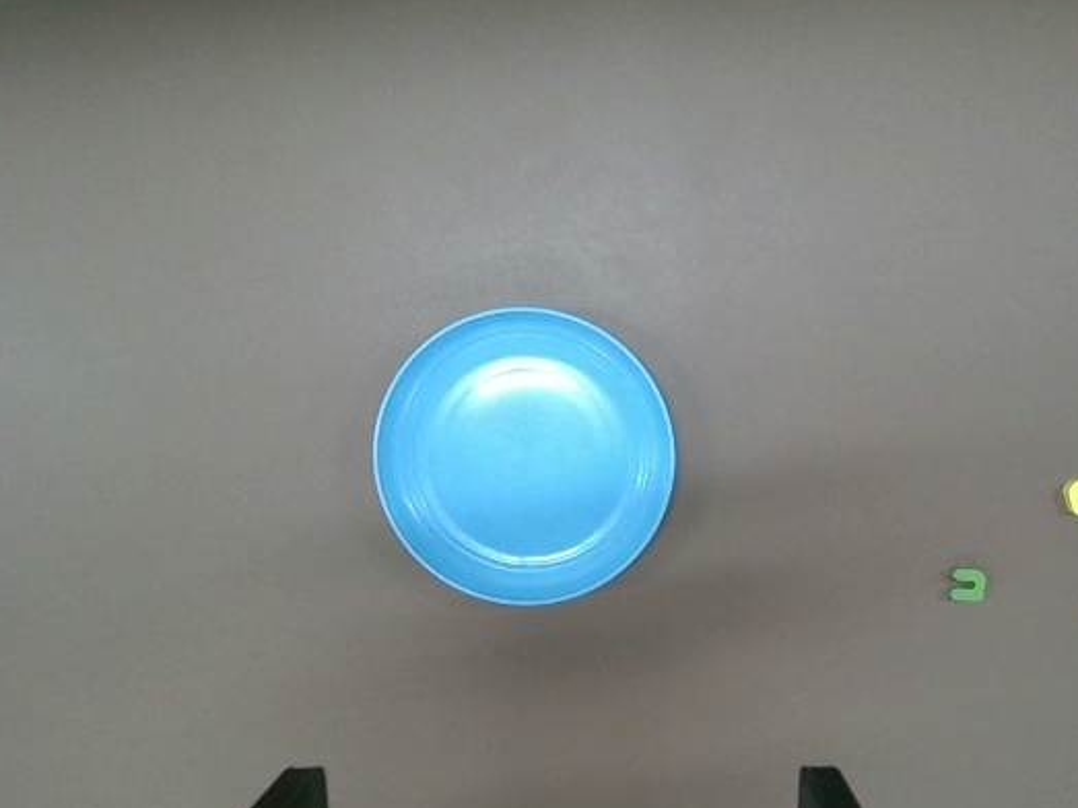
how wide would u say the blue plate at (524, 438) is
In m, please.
0.198 m.
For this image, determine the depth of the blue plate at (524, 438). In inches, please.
21.4 in.
